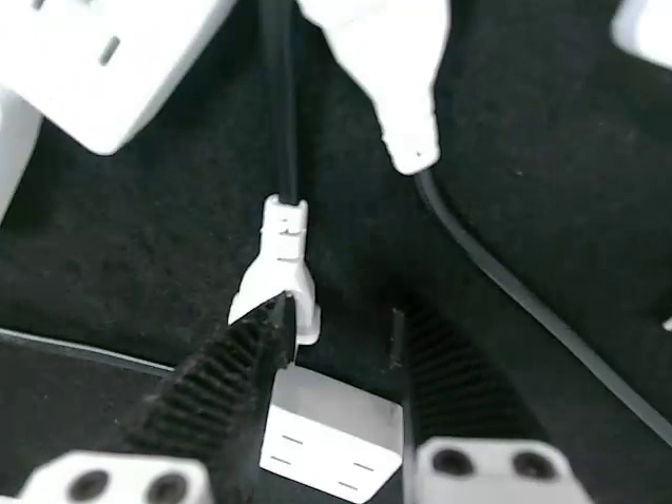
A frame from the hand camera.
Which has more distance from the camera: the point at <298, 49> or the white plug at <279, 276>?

The farther one is the white plug at <279, 276>.

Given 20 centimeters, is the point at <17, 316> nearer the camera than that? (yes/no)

Yes

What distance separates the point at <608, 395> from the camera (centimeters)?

The point at <608, 395> sits about 13.2 centimeters away.

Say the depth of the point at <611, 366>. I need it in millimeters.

126 millimeters.

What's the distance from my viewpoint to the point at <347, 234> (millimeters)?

That's 116 millimeters.

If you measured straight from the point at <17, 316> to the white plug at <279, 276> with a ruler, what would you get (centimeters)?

Around 9.3 centimeters, point to point.

